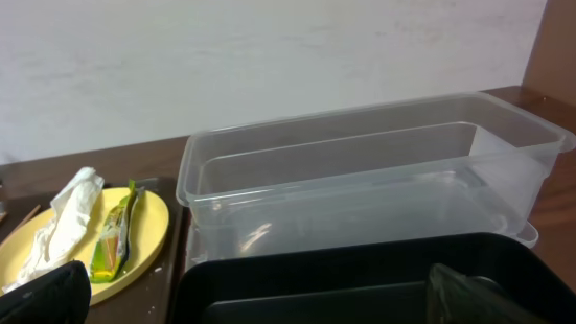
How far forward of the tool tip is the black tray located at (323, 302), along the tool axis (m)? Approximately 0.135 m.
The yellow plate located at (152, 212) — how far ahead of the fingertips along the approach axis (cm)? 26.6 cm more.
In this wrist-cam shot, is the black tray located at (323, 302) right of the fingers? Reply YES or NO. YES
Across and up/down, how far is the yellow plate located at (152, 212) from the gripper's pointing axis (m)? You'd move 0.118 m to the left and 0.139 m down.
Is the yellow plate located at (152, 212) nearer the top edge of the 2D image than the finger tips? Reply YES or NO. YES.
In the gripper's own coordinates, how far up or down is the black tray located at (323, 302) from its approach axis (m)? The up/down move of the end effector in its own frame that lines it up with the black tray located at (323, 302) is 0.143 m down.
